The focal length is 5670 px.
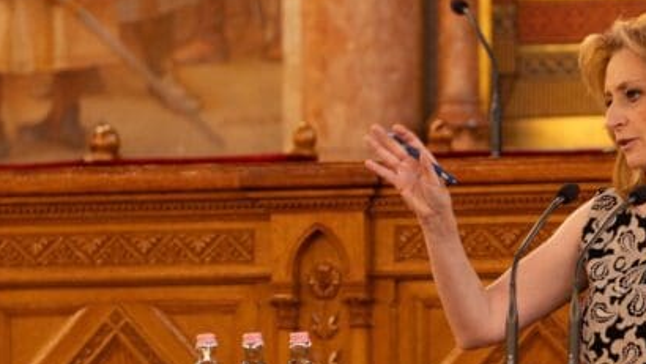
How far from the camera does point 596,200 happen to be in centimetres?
1025

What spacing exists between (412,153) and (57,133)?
1302cm

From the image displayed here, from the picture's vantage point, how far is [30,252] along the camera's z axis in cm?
1442

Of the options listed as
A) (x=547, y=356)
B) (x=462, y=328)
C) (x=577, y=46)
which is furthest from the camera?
(x=577, y=46)

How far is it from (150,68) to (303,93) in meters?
0.91

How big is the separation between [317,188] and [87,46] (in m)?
8.71

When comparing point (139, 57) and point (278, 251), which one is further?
point (139, 57)

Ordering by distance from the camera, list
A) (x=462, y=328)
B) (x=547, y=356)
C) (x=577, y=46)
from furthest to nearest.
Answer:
1. (x=577, y=46)
2. (x=547, y=356)
3. (x=462, y=328)

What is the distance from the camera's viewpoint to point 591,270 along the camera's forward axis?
10079mm

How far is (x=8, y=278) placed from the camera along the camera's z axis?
14.4 m

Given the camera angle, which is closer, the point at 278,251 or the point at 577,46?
the point at 278,251

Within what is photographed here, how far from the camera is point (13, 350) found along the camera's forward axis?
14356 mm

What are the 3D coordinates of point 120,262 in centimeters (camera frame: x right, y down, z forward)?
(-51, 20, 1435)

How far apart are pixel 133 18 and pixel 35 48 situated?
0.41 meters

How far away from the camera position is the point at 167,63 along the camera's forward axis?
2272 cm

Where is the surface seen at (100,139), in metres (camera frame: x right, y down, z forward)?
(-0.64, -0.12, 16.23)

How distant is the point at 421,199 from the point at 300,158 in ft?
18.8

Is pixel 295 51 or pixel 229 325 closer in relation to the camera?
pixel 229 325

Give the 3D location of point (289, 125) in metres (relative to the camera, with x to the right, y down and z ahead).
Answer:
(-0.13, -0.22, 22.28)

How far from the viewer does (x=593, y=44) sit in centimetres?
1010

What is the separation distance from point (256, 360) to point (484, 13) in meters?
11.4

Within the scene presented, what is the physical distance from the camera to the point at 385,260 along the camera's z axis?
46.6 ft

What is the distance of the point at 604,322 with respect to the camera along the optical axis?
392 inches
